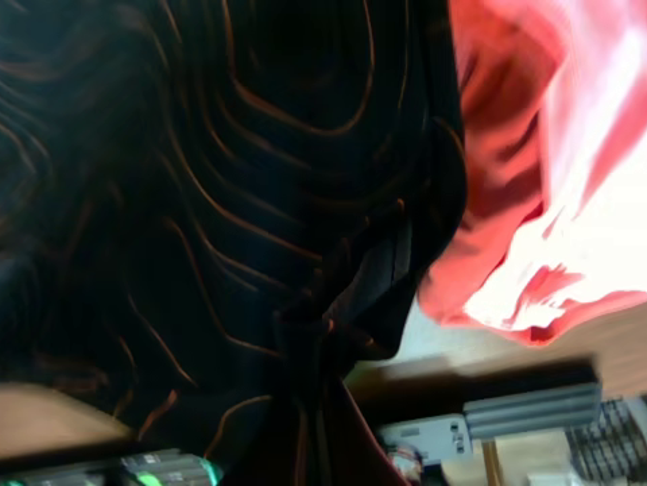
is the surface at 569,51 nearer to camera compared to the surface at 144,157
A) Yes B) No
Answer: A
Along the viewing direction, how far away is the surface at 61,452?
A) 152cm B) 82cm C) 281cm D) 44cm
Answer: D
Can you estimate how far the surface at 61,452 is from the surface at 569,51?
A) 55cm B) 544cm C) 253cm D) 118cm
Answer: A
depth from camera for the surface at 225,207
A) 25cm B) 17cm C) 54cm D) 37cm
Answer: A
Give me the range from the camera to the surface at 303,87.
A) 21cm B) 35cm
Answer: A
